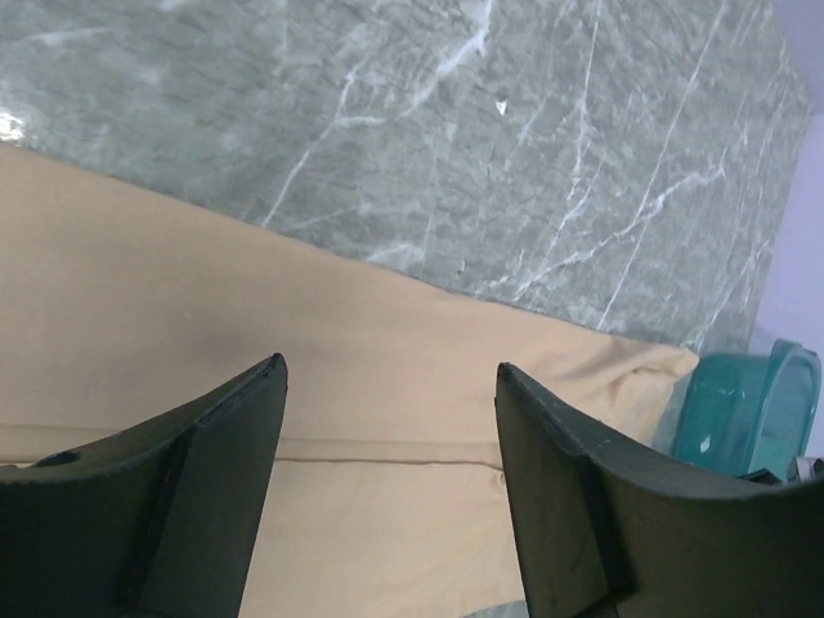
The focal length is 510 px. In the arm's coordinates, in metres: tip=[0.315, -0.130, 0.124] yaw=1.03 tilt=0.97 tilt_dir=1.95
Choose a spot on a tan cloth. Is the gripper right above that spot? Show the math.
Tan cloth: pixel (142, 296)
Spot straight below the gripper: (241, 319)
Offset right in the picture ~ -0.041 m
Offset up in the picture ~ 0.014 m
Picture right, in the arm's axes = (cos(yaw), sin(yaw)) = (cos(1.03), sin(1.03)) = (0.515, 0.857)
Picture up, in the arm's axes = (-sin(yaw), cos(yaw)) = (-0.857, 0.515)
Move = offset right * picture right + offset up * picture up = -0.041 * (0.515, 0.857) + 0.014 * (-0.857, 0.515) = (-0.033, -0.028) m
Target = tip + move = (0.315, -0.130) + (-0.033, -0.028) = (0.282, -0.158) m
Length of the move = sqrt((-0.033)**2 + (-0.028)**2) = 0.043 m
Lined up (within 0.02 m)? 0.043 >= 0.02, so no
